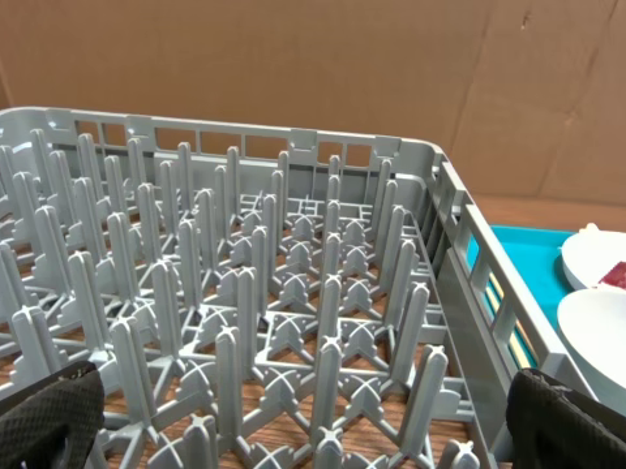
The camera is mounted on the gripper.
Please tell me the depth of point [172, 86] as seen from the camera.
22.9 inches
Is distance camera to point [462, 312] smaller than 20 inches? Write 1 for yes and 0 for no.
1
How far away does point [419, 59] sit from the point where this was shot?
21.0 inches
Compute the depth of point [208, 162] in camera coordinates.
19.4 inches
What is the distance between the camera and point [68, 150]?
19.8 inches
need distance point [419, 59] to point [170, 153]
12.9 inches
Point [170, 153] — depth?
19.5 inches
